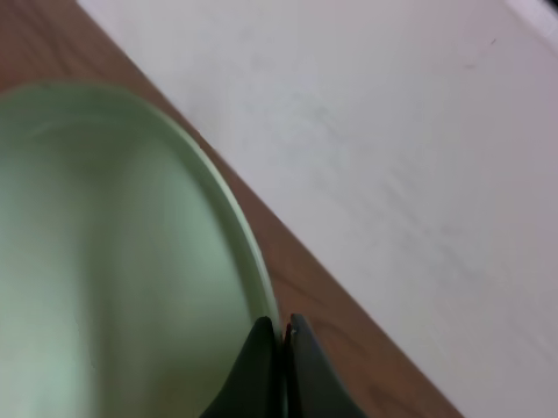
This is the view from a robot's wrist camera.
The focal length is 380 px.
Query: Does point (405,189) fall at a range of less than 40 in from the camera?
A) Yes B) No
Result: A)
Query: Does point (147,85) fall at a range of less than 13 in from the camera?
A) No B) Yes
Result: A)
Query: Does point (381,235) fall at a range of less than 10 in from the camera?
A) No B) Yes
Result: A)
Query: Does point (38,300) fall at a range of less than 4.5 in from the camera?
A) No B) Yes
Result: A)
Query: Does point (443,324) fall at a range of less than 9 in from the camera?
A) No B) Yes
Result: A)
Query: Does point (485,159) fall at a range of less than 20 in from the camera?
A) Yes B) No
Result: A)
